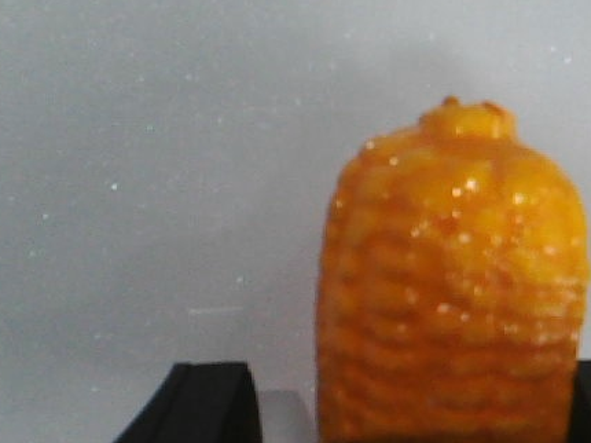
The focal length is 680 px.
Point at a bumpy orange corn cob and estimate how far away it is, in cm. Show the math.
Position in the image: (456, 267)
Edges: (317, 336), (577, 341)
Size in pixels = sqrt((577 - 317)^2 + (341 - 336)^2) = 260 px
Real size ≈ 3.8 cm
Distance = focal length * real size / size in pixels = 680 * 3.8 / 260 = 9.9 cm
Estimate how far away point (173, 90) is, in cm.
13.2
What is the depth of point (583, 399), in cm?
10.3
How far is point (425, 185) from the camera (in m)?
0.10
